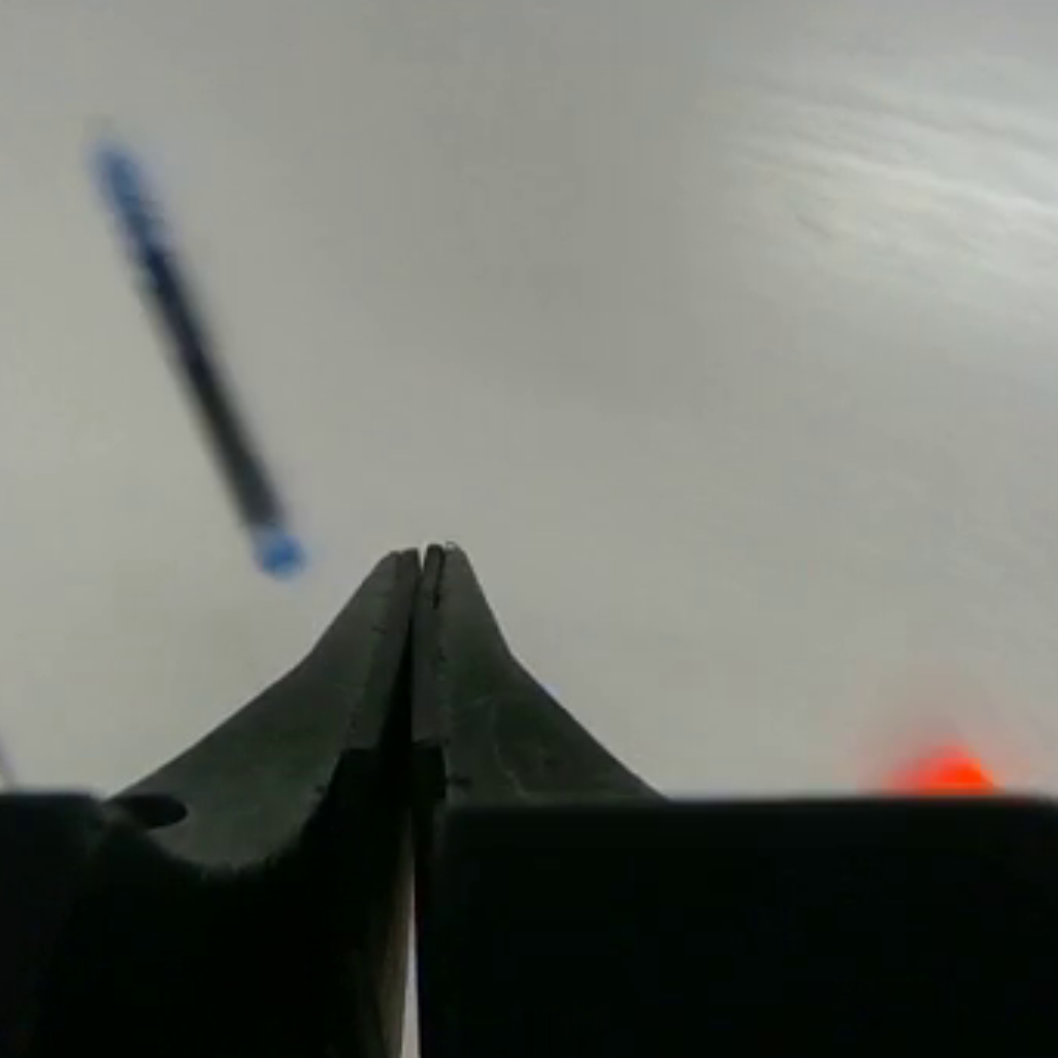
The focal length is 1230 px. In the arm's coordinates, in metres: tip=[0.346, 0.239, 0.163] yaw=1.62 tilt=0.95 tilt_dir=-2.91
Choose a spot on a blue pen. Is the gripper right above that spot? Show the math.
Blue pen: pixel (279, 552)
Spot straight below the gripper: (594, 533)
Offset right in the picture ≈ -0.076 m
Offset up in the picture ≈ -0.004 m
Picture right, in the arm's axes = (cos(yaw), sin(yaw)) = (cos(1.62), sin(1.62)) = (-0.049, 0.999)
Picture up, in the arm's axes = (-sin(yaw), cos(yaw)) = (-0.999, -0.049)
Move = offset right × picture right + offset up × picture up = -0.076 × (-0.049, 0.999) + (-0.004) × (-0.999, -0.049) = (0.008, -0.076) m
Goal = tip + move = (0.346, 0.239) + (0.008, -0.076) = (0.354, 0.163) m
Distance to move = √(0.008² + (-0.076)²) = 0.076 m
Lined up (within 0.02 m)? 0.076 ≥ 0.02, so no
